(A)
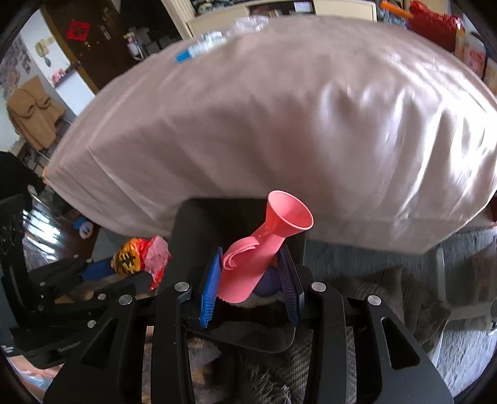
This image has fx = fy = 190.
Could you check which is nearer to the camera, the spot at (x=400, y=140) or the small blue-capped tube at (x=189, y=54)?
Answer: the spot at (x=400, y=140)
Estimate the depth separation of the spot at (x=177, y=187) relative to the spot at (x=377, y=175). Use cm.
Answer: 10.5 cm
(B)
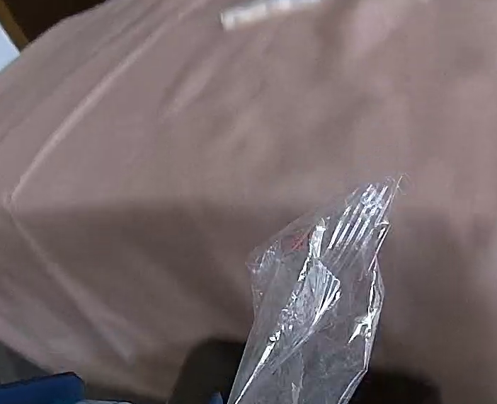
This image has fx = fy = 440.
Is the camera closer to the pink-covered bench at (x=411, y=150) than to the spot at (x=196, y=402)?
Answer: yes
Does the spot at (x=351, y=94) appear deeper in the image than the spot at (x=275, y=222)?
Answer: yes
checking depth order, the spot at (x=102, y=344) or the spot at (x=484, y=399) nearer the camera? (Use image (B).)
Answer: the spot at (x=484, y=399)
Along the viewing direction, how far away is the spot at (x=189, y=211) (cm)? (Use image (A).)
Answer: 28.0 cm
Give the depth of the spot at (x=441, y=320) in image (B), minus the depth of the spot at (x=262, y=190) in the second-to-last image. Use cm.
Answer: -5.4 cm
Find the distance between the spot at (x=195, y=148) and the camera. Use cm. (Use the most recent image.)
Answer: 22.3 cm
